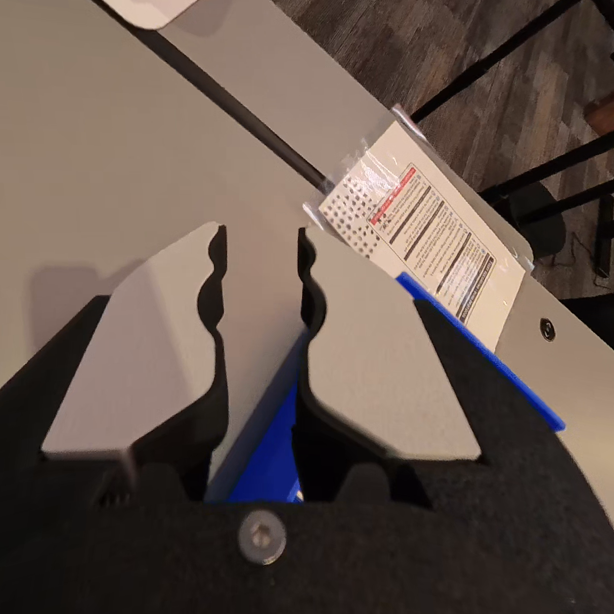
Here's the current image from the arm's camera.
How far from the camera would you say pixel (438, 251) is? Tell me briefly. Pixel (438, 251) appears at a camera distance of 20.1 inches.
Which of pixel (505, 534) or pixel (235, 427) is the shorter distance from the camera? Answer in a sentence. In the depth comparison of pixel (505, 534) and pixel (235, 427), the closer one is pixel (505, 534).
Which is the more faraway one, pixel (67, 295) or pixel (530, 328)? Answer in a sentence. Comparing pixel (67, 295) with pixel (530, 328), the object at greater depth is pixel (530, 328).
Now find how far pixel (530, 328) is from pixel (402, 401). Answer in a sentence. Measured point to point, pixel (402, 401) and pixel (530, 328) are 25.0 inches apart.
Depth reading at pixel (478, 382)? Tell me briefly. The scene depth at pixel (478, 382) is 3.2 inches.
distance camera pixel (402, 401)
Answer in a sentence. From the viewpoint of this photo, pixel (402, 401) is 3.0 inches away.
